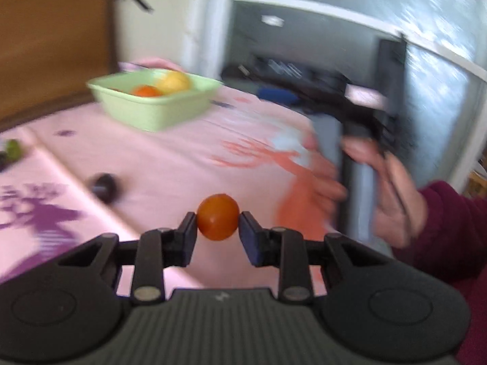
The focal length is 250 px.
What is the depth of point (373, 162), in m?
0.18
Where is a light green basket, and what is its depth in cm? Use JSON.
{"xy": [142, 113], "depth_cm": 31.6}
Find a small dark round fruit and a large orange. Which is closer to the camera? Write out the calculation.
Small dark round fruit: at (105, 188), depth ≈ 19.8 cm
Large orange: at (218, 214), depth ≈ 14.8 cm
Comparison: 14.8 < 19.8
Answer: large orange
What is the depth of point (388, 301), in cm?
4.6
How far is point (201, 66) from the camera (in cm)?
73.4
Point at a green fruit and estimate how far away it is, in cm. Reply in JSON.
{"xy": [14, 153], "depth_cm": 22.2}
